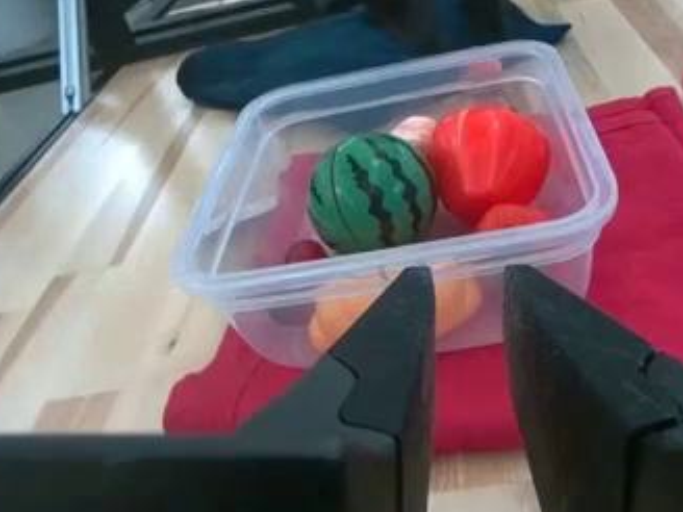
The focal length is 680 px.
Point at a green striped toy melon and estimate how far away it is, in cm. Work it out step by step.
Location: (371, 184)
Edges: (309, 201), (432, 181)
Size in pixels = √((432 − 309)² + (201 − 181)²) = 125 px
Actual size ≈ 5.7 cm
Depth = focal length × actual size / size in pixels = 680 × 5.7 / 125 = 31.0 cm
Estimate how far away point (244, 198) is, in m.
0.321
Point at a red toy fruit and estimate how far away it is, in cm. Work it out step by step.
Location: (488, 142)
Edges: (437, 178), (544, 136)
Size in pixels = √((544 − 437)² + (178 − 136)²) = 115 px
Actual size ≈ 5.5 cm
Depth = focal length × actual size / size in pixels = 680 × 5.5 / 115 = 32.5 cm
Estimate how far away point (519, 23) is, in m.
0.537
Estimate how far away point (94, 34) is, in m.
0.702
